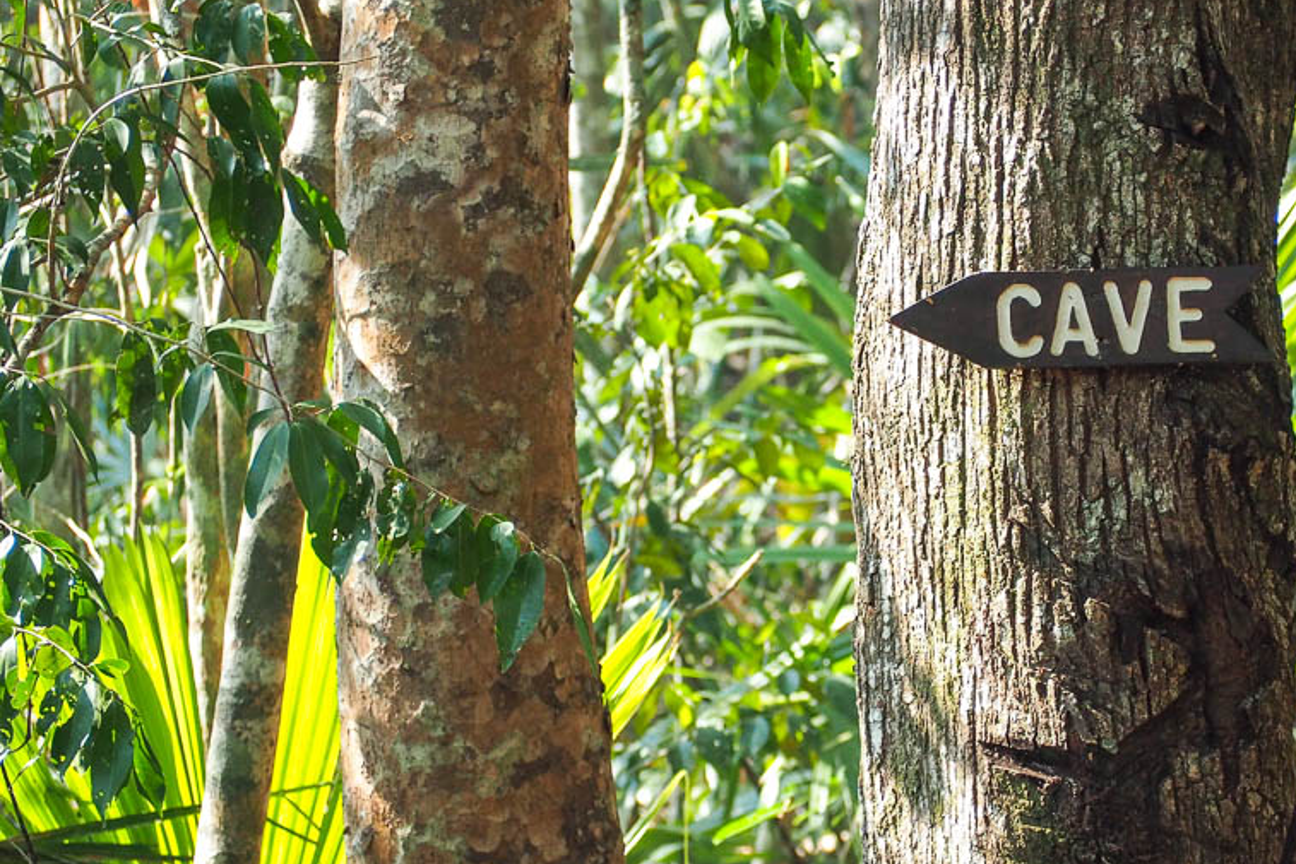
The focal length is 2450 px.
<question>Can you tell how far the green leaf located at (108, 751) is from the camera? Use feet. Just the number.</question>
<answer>6.3</answer>
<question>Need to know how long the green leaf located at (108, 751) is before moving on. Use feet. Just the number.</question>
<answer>0.3</answer>
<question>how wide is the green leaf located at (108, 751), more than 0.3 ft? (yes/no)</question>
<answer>No</answer>
